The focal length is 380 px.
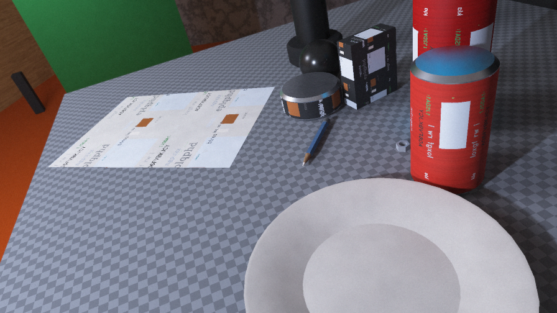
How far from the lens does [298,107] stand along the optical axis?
19.63 inches

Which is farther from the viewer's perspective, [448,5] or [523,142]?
[523,142]

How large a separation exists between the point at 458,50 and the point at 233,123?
0.319m

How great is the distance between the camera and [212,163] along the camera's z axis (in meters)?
0.477

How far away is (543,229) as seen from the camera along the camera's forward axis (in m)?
0.303

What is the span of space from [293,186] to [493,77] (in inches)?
8.38

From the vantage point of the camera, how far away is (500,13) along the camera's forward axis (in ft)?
2.201

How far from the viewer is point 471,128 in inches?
11.98

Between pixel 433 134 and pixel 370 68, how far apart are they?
19.5cm

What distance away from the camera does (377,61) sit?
488 mm

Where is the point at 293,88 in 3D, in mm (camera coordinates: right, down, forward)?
(20, -94, 521)

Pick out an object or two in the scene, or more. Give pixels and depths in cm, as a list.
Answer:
- box (368, 65): 48.3 cm
- can (452, 116): 29.9 cm
- nut (403, 146): 41.4 cm

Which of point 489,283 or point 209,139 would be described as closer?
point 489,283

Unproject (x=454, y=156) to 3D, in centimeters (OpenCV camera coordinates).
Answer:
(15.0, 0.0, 32.1)

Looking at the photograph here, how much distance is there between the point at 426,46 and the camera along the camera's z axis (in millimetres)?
378

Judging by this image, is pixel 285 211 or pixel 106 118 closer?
pixel 285 211

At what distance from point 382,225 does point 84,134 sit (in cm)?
51.3

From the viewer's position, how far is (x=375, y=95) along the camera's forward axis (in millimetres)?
512
